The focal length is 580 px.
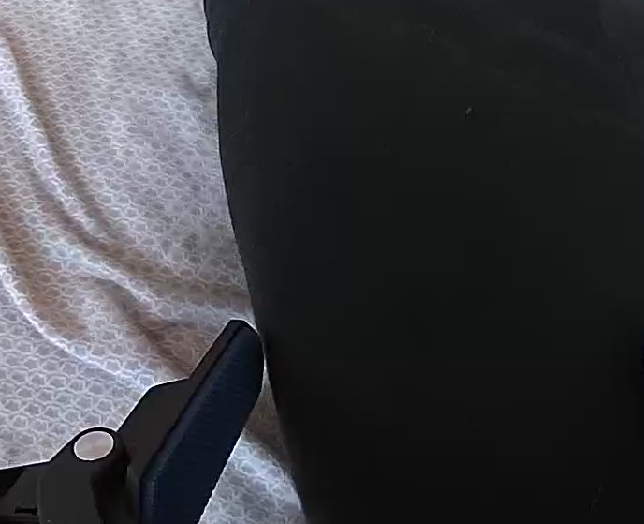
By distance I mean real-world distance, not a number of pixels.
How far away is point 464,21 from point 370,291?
3.39 inches

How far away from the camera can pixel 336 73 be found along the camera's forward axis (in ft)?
0.47

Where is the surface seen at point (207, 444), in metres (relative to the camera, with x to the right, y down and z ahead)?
(-0.021, 0.031, 0.095)

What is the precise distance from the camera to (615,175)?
131 mm

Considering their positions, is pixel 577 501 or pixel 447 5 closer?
pixel 577 501

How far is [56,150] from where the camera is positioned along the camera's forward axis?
0.18 meters

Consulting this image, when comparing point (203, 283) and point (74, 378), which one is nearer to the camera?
point (74, 378)

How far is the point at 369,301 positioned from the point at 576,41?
0.10 metres

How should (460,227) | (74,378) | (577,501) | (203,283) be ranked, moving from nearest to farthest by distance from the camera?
(577,501) → (460,227) → (74,378) → (203,283)

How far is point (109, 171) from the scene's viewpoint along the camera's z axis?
0.18 meters

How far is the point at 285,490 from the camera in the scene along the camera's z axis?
0.15m

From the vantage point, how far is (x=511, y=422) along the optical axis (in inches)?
4.40

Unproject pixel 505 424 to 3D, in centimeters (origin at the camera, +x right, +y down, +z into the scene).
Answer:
(3.6, 3.4, 11.2)

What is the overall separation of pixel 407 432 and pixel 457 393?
0.01 metres

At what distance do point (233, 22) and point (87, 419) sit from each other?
0.12 m

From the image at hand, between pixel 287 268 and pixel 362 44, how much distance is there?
64 millimetres

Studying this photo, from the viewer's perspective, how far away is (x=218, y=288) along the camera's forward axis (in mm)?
172

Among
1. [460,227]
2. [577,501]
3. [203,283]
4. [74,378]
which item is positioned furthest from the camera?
[203,283]

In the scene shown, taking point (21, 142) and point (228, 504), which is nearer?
point (228, 504)

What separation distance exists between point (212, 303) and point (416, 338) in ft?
0.24

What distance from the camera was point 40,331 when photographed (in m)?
0.15

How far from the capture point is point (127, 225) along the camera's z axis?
0.567 feet

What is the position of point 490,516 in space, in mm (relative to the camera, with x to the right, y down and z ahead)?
(32, 53, 106)
